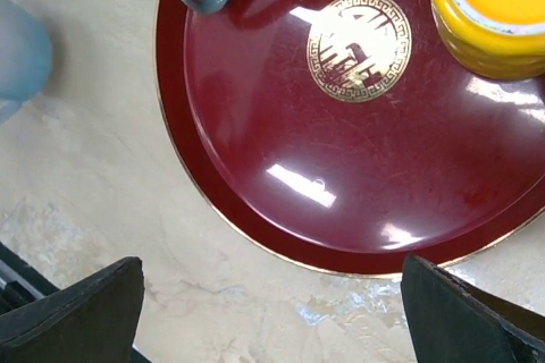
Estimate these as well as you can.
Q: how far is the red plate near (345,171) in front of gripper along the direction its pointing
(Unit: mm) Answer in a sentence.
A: The gripper's remaining advance to be level with the red plate near (345,171) is 140 mm.
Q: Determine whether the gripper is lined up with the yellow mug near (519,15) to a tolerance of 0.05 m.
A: No.
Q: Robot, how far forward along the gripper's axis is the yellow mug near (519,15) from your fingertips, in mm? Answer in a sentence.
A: The forward distance from the fingertips along the gripper's pointing direction to the yellow mug near (519,15) is 97 mm.
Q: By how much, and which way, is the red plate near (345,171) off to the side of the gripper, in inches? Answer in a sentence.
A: Relative to the jaws, the side-to-side position of the red plate near (345,171) is 2.0 in to the right.
